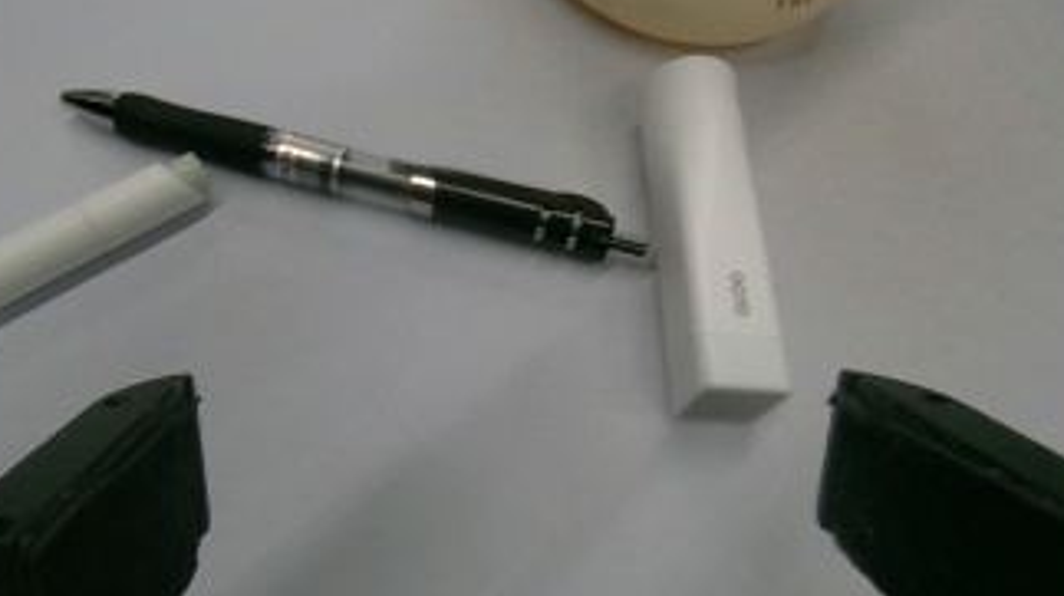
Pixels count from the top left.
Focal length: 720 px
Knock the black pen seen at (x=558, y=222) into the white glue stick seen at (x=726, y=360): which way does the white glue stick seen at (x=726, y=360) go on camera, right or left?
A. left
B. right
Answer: B. right
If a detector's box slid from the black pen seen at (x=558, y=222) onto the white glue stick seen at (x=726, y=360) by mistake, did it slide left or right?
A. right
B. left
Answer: A. right
